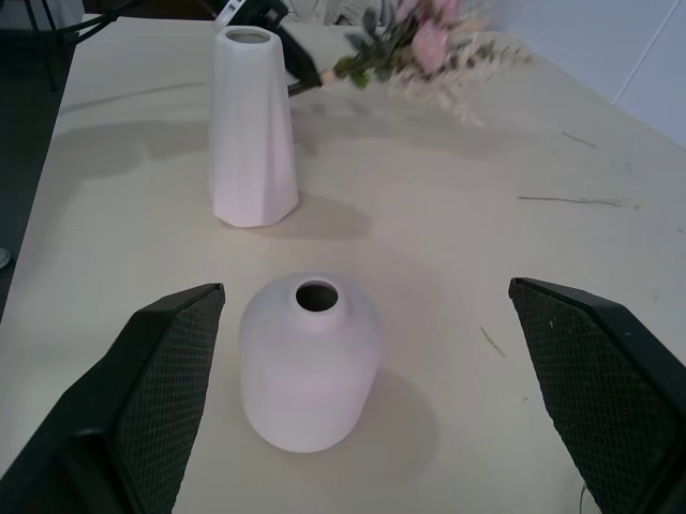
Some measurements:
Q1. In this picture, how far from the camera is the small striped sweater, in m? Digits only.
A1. small striped sweater not found

Q2. Where along the depth axis is point (148, 455), counting from the camera, in m? Digits only.
A2. 0.063

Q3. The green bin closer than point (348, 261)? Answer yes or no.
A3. no green bin in view

Q4. Report the depth value at point (429, 395). In m, please. Digits only.
A4. 0.252

